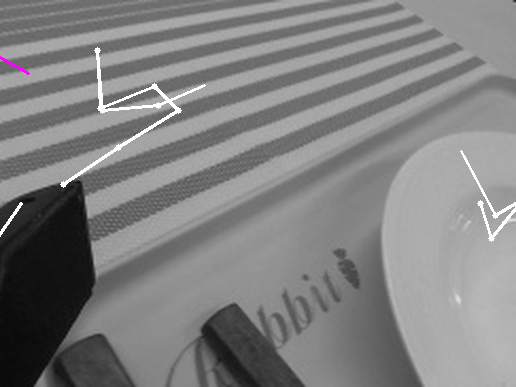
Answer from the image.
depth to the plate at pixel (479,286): 21.6 cm.
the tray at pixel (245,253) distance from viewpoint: 19.5 cm.
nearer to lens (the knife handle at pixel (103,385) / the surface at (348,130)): The knife handle at pixel (103,385).
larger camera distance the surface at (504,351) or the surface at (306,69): The surface at (306,69).
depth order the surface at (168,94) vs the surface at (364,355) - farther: The surface at (168,94).
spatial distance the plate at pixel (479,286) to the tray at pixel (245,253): 11.3 cm.
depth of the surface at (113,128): 23.0 cm.
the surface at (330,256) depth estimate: 20.5 cm.
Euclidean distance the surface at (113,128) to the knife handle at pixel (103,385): 13.1 cm.
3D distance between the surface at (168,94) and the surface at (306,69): 10.3 cm.
